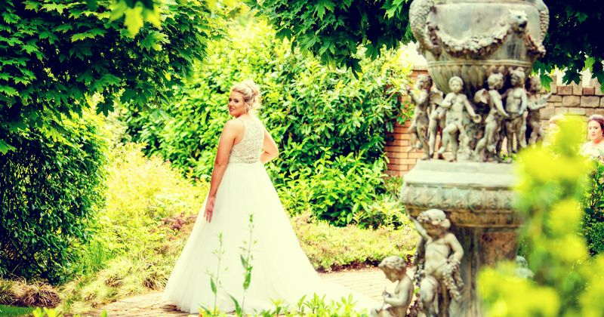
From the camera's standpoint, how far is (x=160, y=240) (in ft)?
31.2

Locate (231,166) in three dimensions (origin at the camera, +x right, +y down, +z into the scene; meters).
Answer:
(-0.61, 0.07, 7.09)

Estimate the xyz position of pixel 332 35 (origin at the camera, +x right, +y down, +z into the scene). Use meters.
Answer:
(0.28, -1.12, 7.40)

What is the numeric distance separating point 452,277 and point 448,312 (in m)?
0.27

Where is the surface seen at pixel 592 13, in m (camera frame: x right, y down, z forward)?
(2.43, -1.22, 6.82)

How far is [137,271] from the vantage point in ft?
26.4

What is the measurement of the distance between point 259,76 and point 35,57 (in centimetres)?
636

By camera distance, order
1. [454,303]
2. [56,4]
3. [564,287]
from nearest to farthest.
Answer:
[564,287]
[454,303]
[56,4]

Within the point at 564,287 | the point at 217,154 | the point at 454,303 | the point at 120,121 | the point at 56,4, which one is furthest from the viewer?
the point at 120,121

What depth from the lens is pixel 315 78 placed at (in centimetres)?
1191

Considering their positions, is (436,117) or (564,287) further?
(436,117)

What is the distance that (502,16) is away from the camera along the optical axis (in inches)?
183

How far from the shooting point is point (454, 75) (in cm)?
484

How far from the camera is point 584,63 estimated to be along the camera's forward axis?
816 centimetres

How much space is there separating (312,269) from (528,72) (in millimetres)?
3147

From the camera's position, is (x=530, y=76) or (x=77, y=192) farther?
(x=77, y=192)

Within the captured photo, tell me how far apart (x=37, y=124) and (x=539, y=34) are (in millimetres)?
3666

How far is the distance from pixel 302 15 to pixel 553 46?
2.33 metres

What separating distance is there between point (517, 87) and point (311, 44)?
2.97 meters

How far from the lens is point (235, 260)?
6820 mm

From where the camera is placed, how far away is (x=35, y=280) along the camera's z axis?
765cm

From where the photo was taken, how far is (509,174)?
184 inches

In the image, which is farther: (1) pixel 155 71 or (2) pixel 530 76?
(1) pixel 155 71
